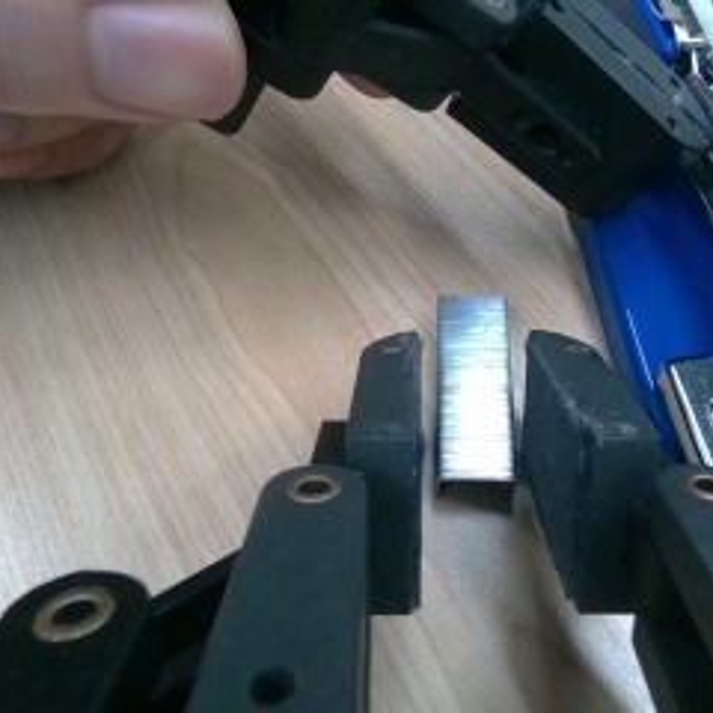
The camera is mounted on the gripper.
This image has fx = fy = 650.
Grasp planning: width of the staple strip? about 1.1cm
Estimate the actual length of the staple strip. about 2.9cm
